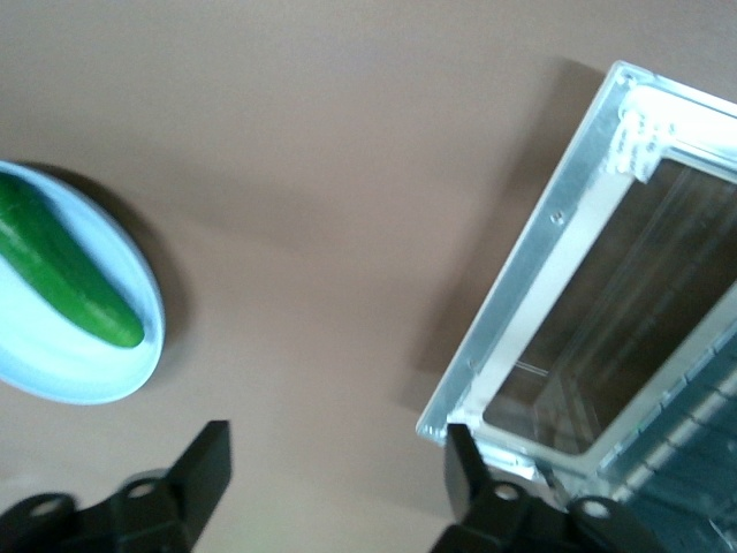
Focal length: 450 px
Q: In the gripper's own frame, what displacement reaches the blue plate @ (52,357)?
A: 0.294 m to the left / 0.055 m down / 0.252 m forward
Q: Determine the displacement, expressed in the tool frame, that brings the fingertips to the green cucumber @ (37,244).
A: 0.238 m to the left / 0.055 m up / 0.175 m forward
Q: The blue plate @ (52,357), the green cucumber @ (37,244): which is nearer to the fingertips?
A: green cucumber
